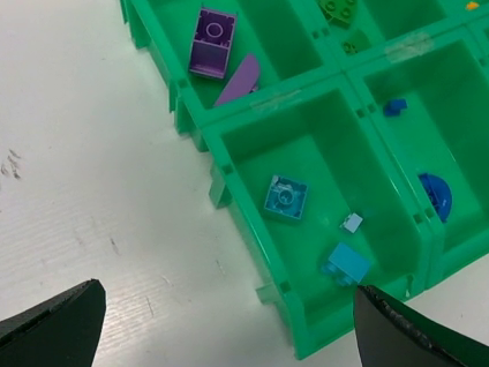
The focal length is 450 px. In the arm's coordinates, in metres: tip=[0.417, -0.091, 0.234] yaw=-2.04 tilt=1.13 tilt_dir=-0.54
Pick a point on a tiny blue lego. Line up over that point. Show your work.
Tiny blue lego: at (286, 194)
Going straight down, the gripper lands at: (198, 326)
Offset right in the picture ≈ 0.069 m
Offset up in the picture ≈ 0.110 m
Picture right, in the arm's axes = (cos(yaw), sin(yaw)) = (cos(-2.04), sin(-2.04)) = (-0.452, -0.892)
Picture up, in the arm's axes = (-sin(yaw), cos(yaw)) = (0.892, -0.452)
Move = offset right × picture right + offset up × picture up = 0.069 × (-0.452, -0.892) + 0.110 × (0.892, -0.452) = (0.067, -0.111) m
New position = tip + move = (0.417, -0.091) + (0.067, -0.111) = (0.484, -0.202) m
Distance to move = √(0.067² + (-0.111)²) = 0.130 m
Lined up before moving (within 0.02 m)? 0.130 ≥ 0.02, so no
